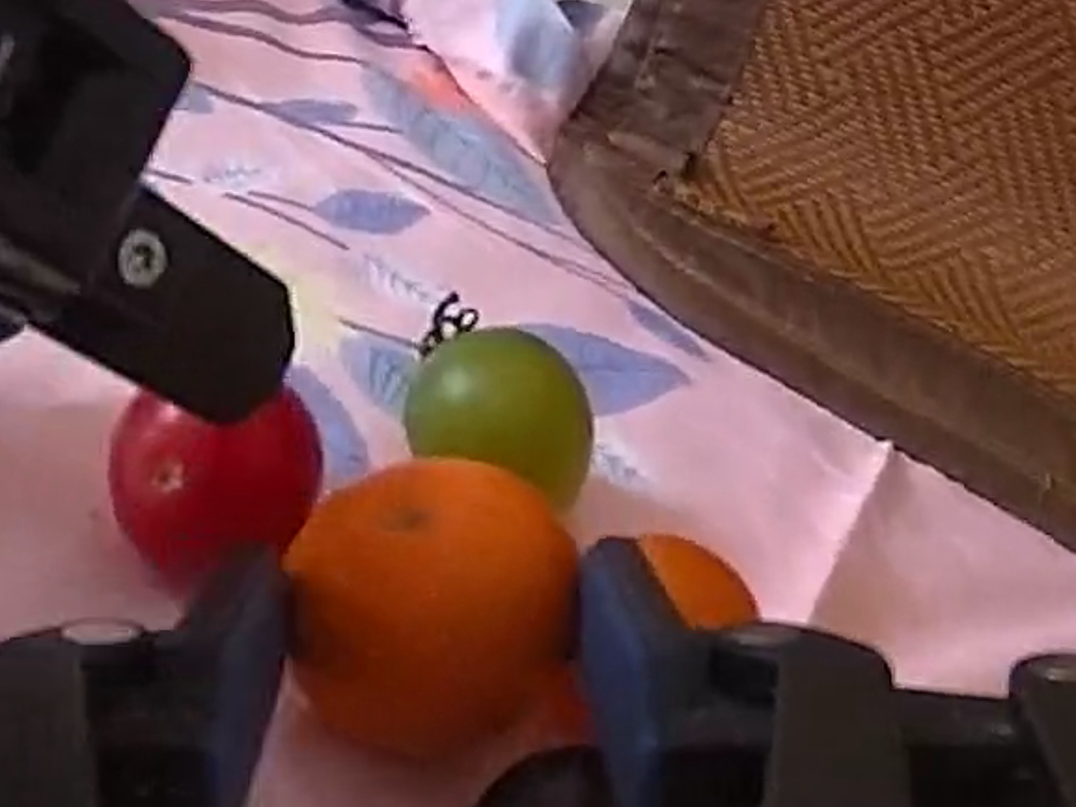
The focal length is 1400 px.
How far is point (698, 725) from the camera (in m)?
0.096
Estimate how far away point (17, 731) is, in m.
0.079
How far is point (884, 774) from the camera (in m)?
0.075
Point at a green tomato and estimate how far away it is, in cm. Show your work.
Pixel: (504, 399)
Endpoints: (417, 372), (591, 438)
Size in pixels = √((591 − 417)² + (438 − 372)²) = 186 px
True size ≈ 2.8 cm
Depth = focal length × true size ÷ size in pixels = 1400 × 2.8 ÷ 186 = 21.1 cm
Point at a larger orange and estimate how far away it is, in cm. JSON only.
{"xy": [431, 576], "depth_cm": 13.6}
